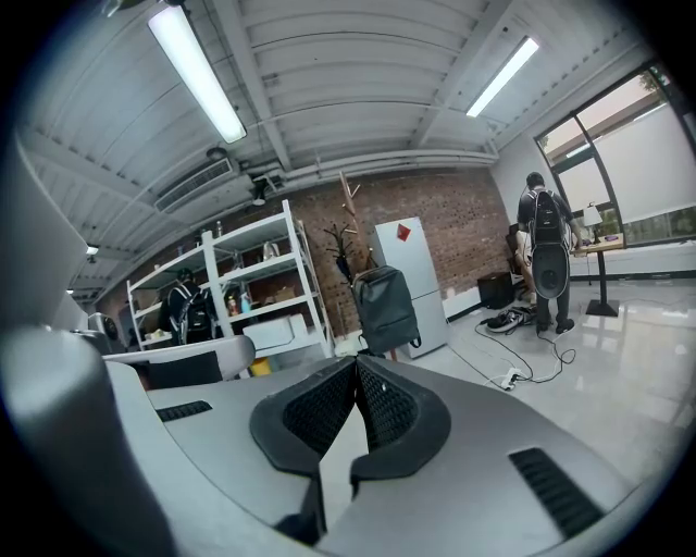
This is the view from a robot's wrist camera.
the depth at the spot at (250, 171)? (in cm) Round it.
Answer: It's roughly 166 centimetres from the lens.
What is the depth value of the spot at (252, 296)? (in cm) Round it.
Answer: It's roughly 206 centimetres from the lens.
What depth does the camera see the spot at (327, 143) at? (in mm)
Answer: The camera is 1850 millimetres from the spot at (327, 143).
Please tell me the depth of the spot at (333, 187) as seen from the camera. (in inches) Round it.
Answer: I'd say 88 inches.
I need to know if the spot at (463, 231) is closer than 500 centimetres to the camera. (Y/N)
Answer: Y
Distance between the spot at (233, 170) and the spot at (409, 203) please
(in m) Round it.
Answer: Roughly 2.41 metres.
